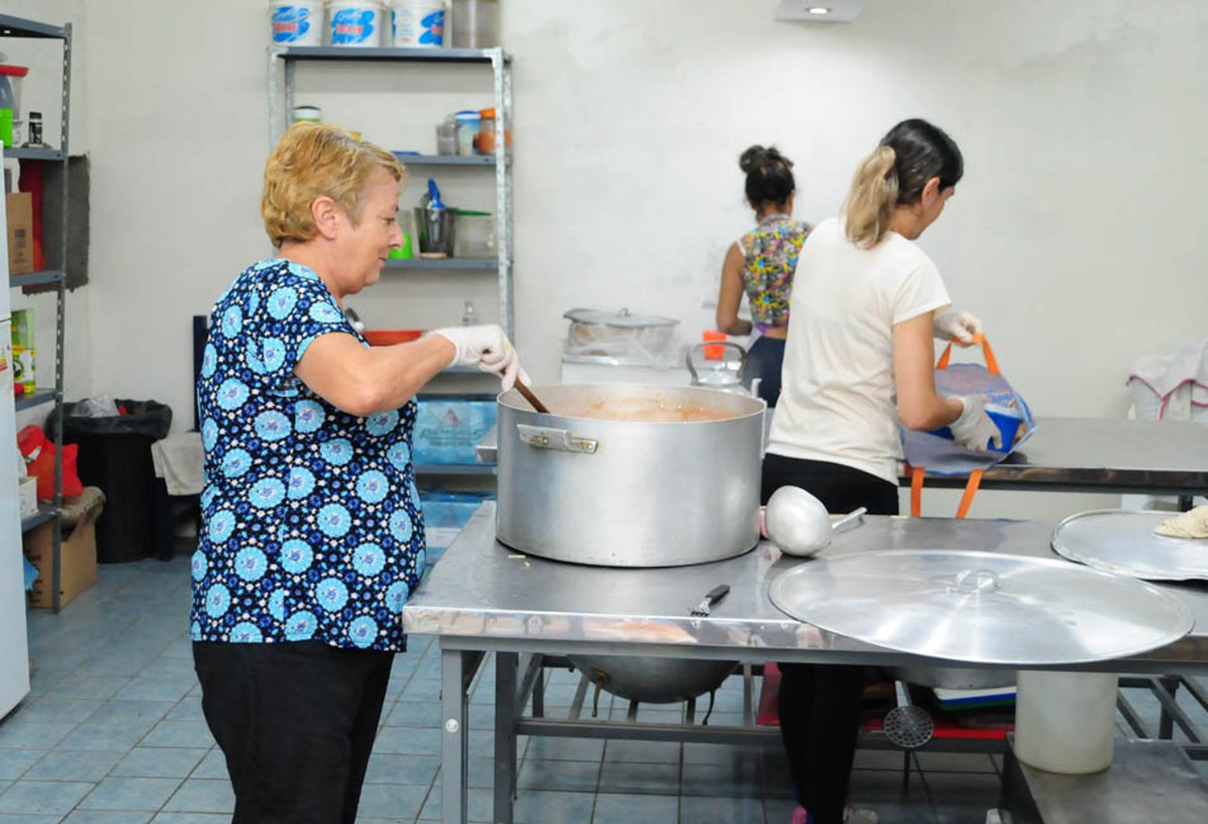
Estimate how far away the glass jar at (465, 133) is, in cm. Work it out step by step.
Edge pixels: (467, 110), (467, 156)
True size ≈ 17.5 cm
Size in pixels = 156 − 110 = 46 px
Focal length ≈ 1290 px
Depth = focal length × true size ÷ size in pixels = 1290 × 17.5 ÷ 46 = 490.8 cm
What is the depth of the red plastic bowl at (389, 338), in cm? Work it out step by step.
Edge pixels: (361, 333), (424, 333)
True size ≈ 23.8 cm
Size in pixels = 424 − 361 = 63 px
Depth = focal length × true size ÷ size in pixels = 1290 × 23.8 ÷ 63 = 487.3 cm
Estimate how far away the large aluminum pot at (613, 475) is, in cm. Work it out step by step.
Edge pixels: (496, 475), (761, 475)
True size ≈ 38.3 cm
Size in pixels = 761 − 496 = 265 px
Depth = focal length × true size ÷ size in pixels = 1290 × 38.3 ÷ 265 = 186.4 cm
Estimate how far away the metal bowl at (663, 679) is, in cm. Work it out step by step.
Edge pixels: (570, 661), (737, 668)
True size ≈ 31.1 cm
Size in pixels = √((737 − 570)² + (668 − 661)²) = 167 px
Depth = focal length × true size ÷ size in pixels = 1290 × 31.1 ÷ 167 = 240.2 cm
